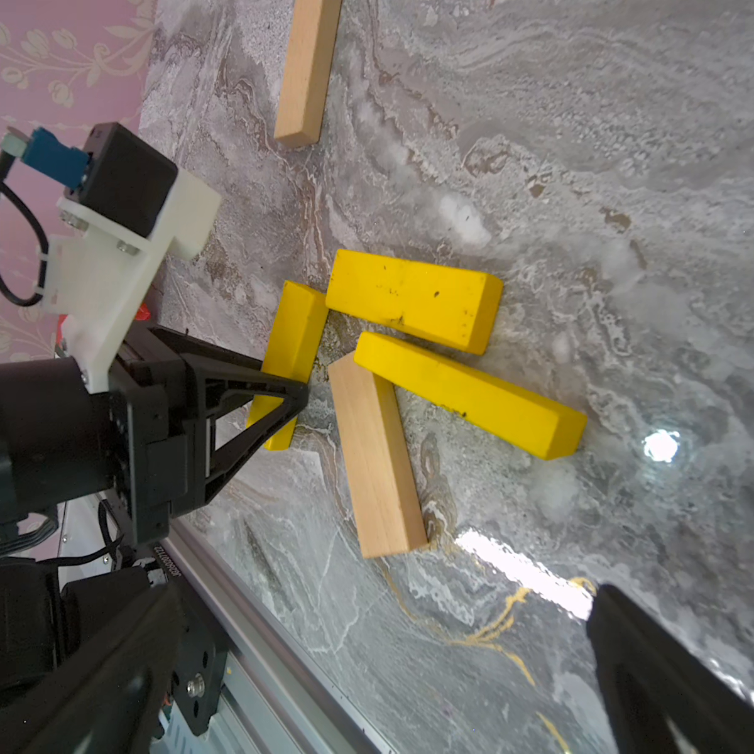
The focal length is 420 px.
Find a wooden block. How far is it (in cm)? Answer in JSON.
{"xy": [384, 498], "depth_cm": 19.0}
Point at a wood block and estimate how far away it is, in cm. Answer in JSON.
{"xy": [296, 76], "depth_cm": 25.6}
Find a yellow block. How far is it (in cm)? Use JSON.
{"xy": [523, 417], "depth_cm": 13.5}
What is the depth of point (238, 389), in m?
0.202
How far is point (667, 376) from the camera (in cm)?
13.6
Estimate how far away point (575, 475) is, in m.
0.152
